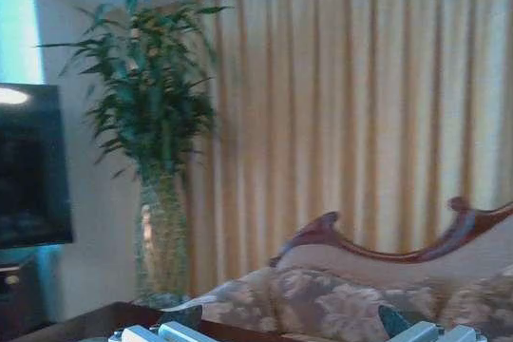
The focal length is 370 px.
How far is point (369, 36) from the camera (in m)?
2.10
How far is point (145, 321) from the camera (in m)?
0.73
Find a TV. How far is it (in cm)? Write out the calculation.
Pixel: (21, 185)
Endpoints: (23, 85), (23, 246)
Size in the image = 246 − 85 = 161 px
True size ≈ 93.4 cm
Depth = focal length × true size ÷ size in the image = 370 × 93.4 ÷ 161 = 214.6 cm
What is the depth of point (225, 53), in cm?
255.8
